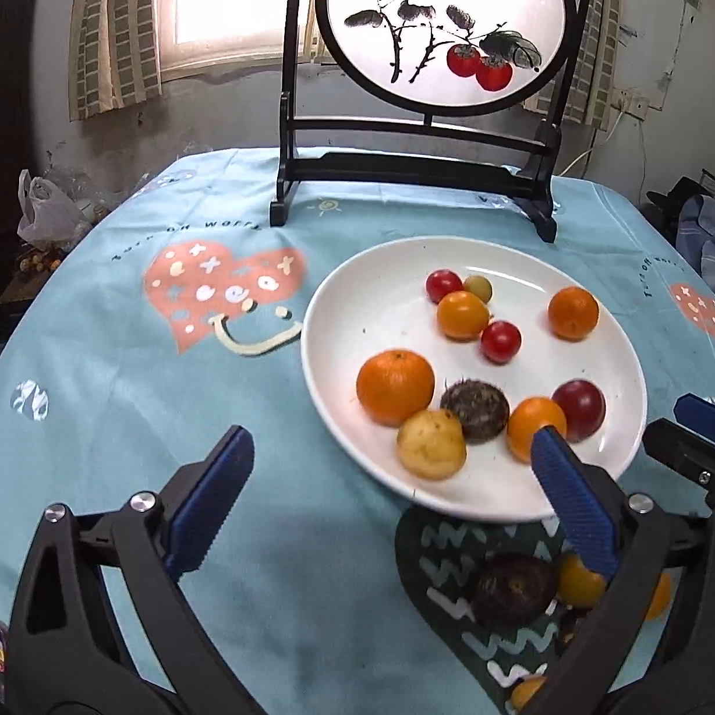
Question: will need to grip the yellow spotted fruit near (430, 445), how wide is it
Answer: 0.036m

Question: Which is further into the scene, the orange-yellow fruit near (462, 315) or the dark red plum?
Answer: The orange-yellow fruit

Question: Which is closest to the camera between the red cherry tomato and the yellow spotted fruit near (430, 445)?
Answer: The yellow spotted fruit

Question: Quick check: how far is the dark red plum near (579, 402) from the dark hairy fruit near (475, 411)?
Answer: 0.067m

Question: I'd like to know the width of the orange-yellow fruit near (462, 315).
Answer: 0.038m

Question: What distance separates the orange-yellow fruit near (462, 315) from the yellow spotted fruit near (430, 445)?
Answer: 0.114m

